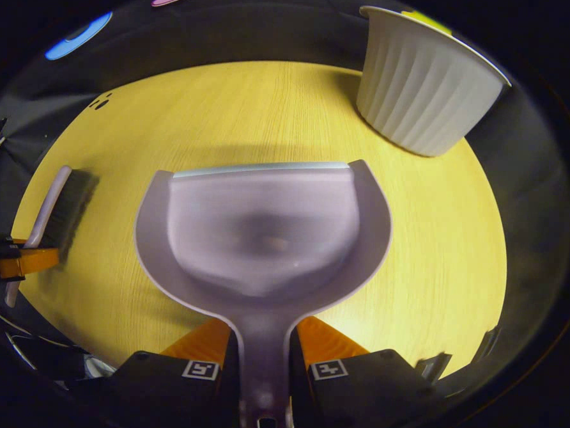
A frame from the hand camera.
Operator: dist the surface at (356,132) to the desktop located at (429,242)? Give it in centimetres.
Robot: About 18.5 cm
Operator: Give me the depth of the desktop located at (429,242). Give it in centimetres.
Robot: About 19.2 cm
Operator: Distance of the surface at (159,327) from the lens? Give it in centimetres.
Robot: About 14.7 cm
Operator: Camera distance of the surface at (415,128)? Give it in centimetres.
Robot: About 19.8 cm
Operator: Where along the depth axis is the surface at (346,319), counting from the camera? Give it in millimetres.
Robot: About 159 mm
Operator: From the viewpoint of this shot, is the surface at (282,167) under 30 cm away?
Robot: Yes
